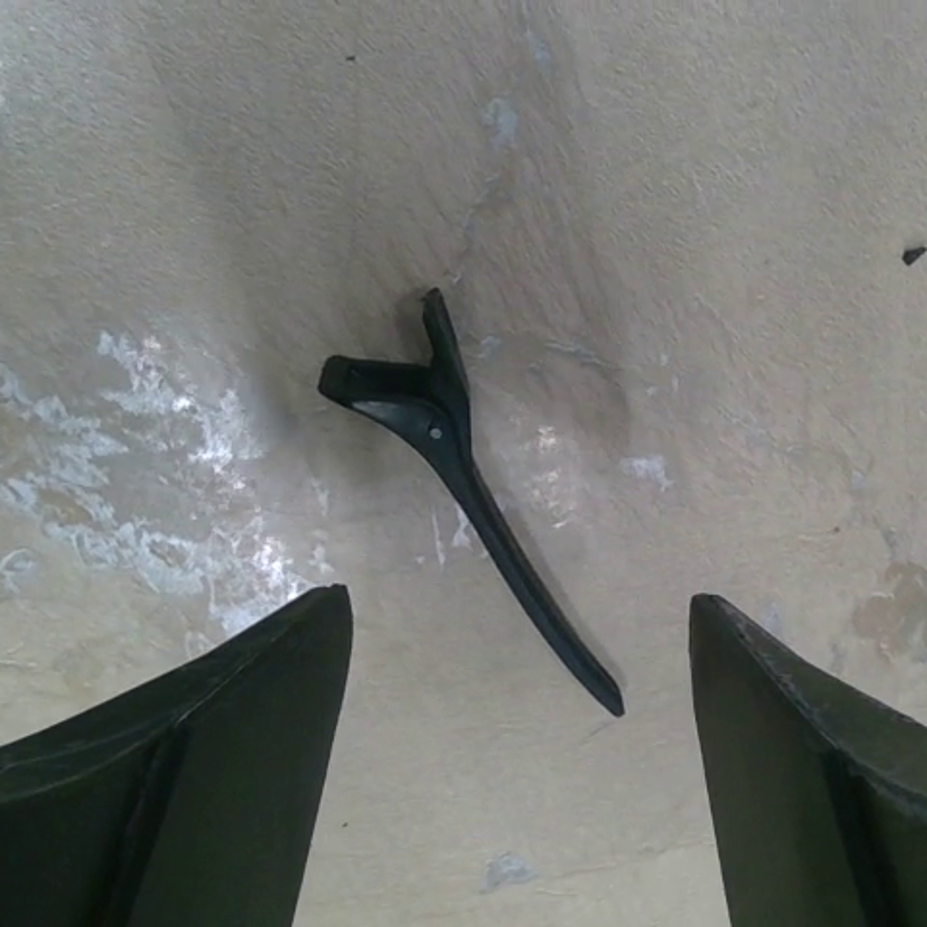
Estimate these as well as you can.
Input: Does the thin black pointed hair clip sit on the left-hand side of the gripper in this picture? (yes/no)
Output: yes
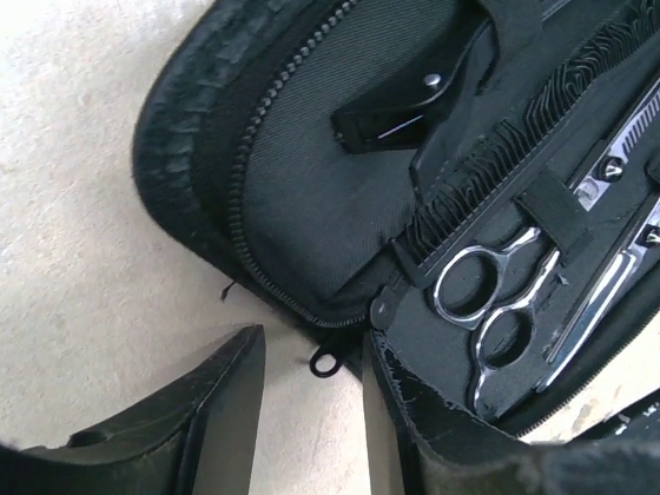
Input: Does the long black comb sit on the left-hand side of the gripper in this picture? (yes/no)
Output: no
